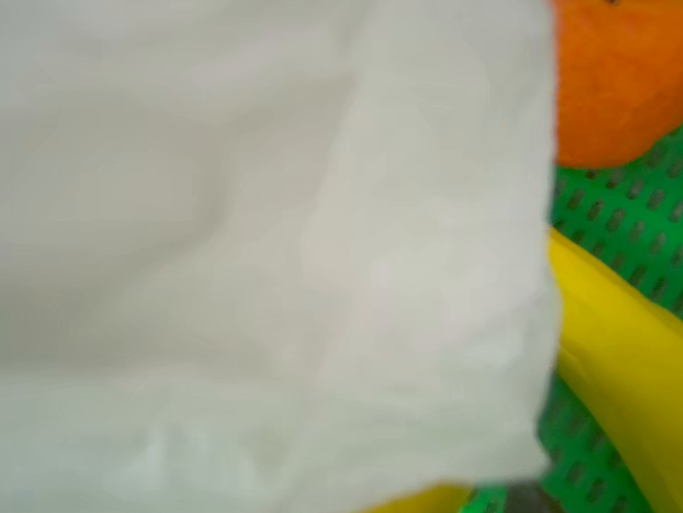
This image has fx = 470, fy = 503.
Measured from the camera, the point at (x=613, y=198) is 0.157 m away.
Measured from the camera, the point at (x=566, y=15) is 0.128 m away.
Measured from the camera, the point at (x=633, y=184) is 0.159 m away.
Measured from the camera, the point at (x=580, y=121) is 0.132 m away.
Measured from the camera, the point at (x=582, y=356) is 0.125 m away.
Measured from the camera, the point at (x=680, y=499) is 0.116 m away.
